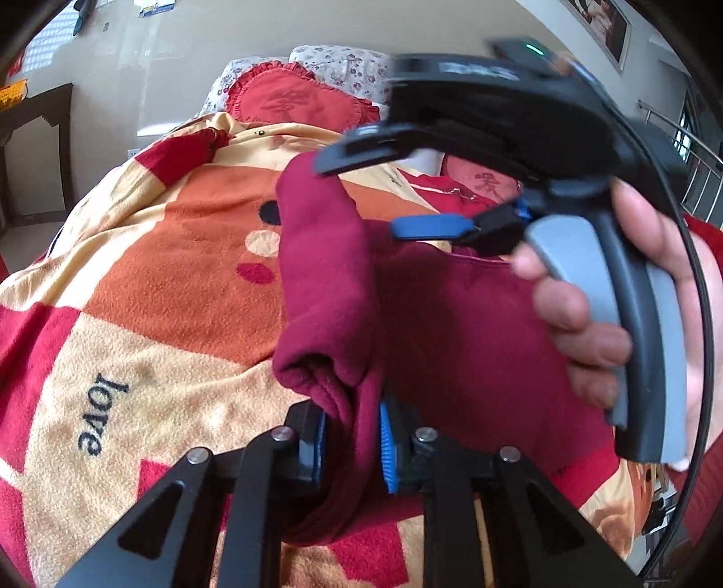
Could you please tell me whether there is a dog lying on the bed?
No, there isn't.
How far does the camera sit from the spot at (434,252)?
27.0 cm
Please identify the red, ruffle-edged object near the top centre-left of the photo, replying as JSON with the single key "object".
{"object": "pillow"}
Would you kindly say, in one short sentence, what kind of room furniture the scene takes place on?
The scene takes place on a bed with a patterned cover.
How much distance lies between the spot at (434,252) and the maroon garment near (362,317), point to point?
19.5 cm
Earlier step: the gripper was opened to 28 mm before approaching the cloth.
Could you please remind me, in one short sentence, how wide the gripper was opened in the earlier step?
The gripper was opened to 28 mm.
Tell me the distance between the camera and the blanket near (136,281).
16.1 cm
Which of these two is further from the camera: the maroon garment near (362,317), the spot at (470,402)?
The spot at (470,402)
